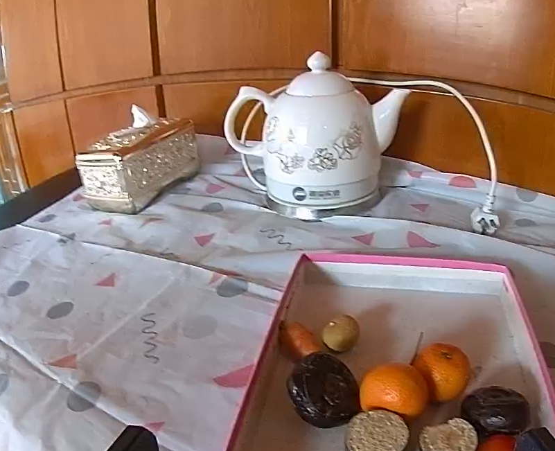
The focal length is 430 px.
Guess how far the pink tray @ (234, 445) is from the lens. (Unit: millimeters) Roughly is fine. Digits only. 208
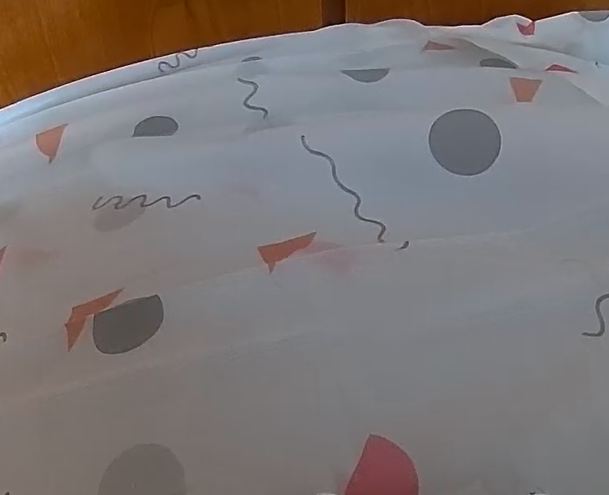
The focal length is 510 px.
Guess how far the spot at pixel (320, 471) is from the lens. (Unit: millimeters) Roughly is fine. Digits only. 127
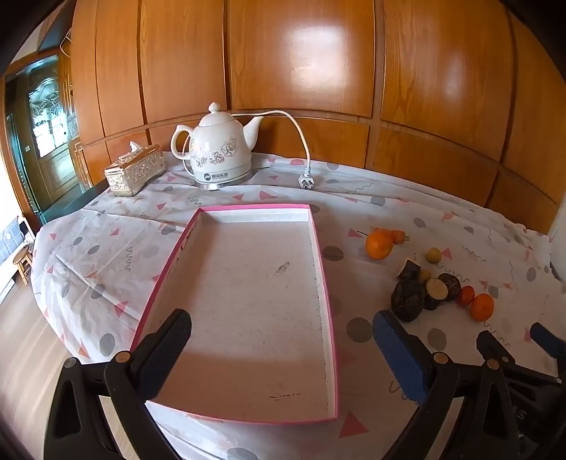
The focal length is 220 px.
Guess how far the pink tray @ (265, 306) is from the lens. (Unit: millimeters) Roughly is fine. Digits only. 231
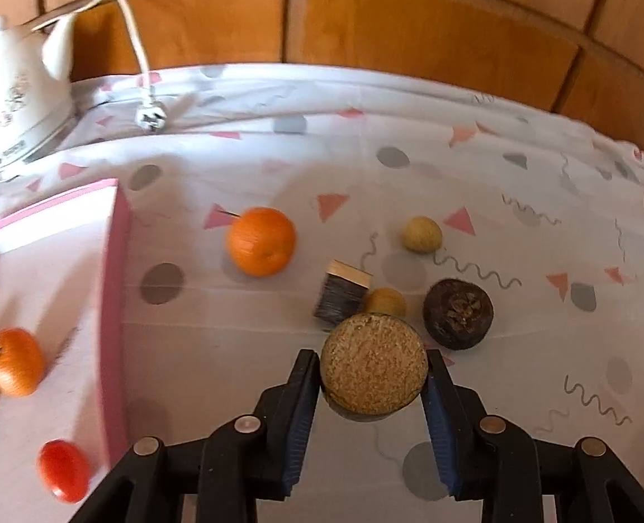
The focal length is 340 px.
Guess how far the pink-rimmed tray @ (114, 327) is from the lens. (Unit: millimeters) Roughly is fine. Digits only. 163
